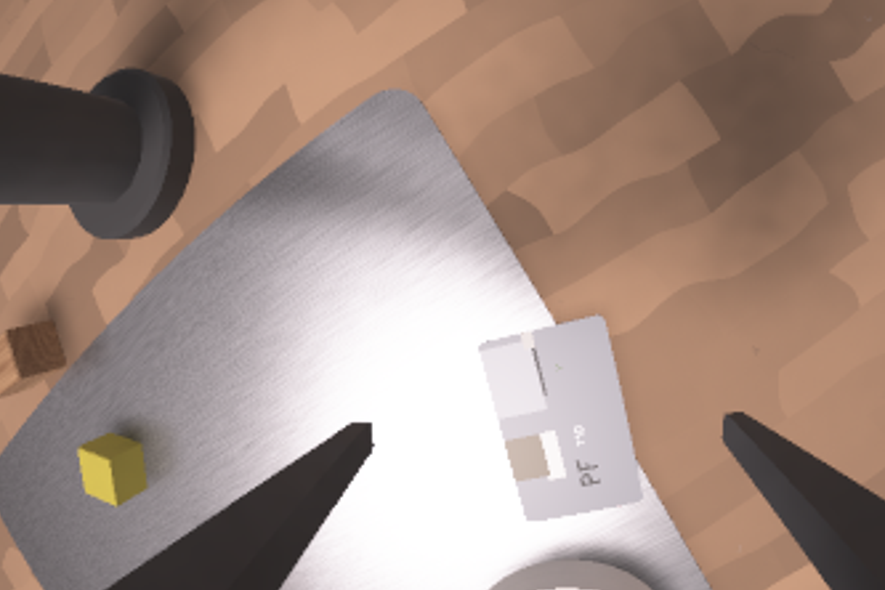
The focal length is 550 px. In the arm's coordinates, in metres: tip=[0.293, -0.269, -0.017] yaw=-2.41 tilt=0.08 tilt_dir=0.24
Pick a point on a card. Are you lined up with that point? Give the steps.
Card: at (562, 418)
Where the gripper would land: (559, 367)
Gap right in the image ~ 0.001 m
Gap up in the image ~ -0.023 m
Image right, in the arm's axes = (cos(yaw), sin(yaw)) = (cos(-2.41), sin(-2.41)) = (-0.744, -0.668)
Image up, in the arm's axes = (-sin(yaw), cos(yaw)) = (0.668, -0.744)
Move = gap right * image right + gap up * image up = 0.001 * (-0.744, -0.668) + (-0.023) * (0.668, -0.744) = (-0.016, 0.016) m
New position = tip + move = (0.293, -0.269) + (-0.016, 0.016) = (0.277, -0.253) m
Length of the move = sqrt((-0.016)**2 + 0.016**2) = 0.023 m
Lined up (within 0.02 m)? 0.023 >= 0.02, so no
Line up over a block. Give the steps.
Block: at (112, 469)
Where the gripper would land: (559, 367)
Gap right in the image ~ -0.237 m
Gap up in the image ~ -0.053 m
Image right, in the arm's axes = (cos(yaw), sin(yaw)) = (cos(-2.41), sin(-2.41)) = (-0.744, -0.668)
Image up, in the arm's axes = (-sin(yaw), cos(yaw)) = (0.668, -0.744)
Move = gap right * image right + gap up * image up = -0.237 * (-0.744, -0.668) + (-0.053) * (0.668, -0.744) = (0.141, 0.198) m
New position = tip + move = (0.293, -0.269) + (0.141, 0.198) = (0.434, -0.071) m
Length of the move = sqrt(0.141**2 + 0.198**2) = 0.243 m
Lined up before the move (within 0.02 m)? 0.243 >= 0.02, so no
